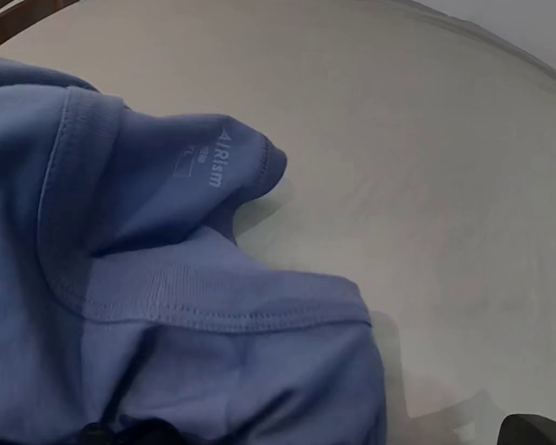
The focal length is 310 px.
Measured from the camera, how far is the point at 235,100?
0.236m

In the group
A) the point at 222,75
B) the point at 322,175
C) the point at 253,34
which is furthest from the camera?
the point at 253,34

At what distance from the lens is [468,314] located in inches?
4.94

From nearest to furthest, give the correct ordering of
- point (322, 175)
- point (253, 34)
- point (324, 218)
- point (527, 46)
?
point (324, 218) < point (322, 175) < point (253, 34) < point (527, 46)

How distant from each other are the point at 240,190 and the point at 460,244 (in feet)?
0.408

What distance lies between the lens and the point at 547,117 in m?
0.309

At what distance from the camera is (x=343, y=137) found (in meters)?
0.209

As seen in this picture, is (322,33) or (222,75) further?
(322,33)

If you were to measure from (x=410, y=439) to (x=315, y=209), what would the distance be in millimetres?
123

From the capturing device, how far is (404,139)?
214mm

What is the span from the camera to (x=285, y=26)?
378 millimetres

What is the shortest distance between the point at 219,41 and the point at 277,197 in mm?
266

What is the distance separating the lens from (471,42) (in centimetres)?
49.7

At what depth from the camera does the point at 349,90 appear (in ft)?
0.845

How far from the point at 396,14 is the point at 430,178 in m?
0.555

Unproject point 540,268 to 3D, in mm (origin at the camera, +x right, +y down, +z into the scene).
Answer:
(165, 23, 143)

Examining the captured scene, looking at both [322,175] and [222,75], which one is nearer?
[322,175]

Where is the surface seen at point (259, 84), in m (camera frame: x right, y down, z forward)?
(-0.021, -0.119, 0.255)

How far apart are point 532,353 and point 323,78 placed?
10.80 inches

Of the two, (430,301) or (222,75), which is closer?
(430,301)

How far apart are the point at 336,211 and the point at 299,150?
2.18 inches

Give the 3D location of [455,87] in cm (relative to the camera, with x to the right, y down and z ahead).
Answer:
(19.7, -17.1, 30.2)

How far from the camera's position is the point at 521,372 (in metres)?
0.103
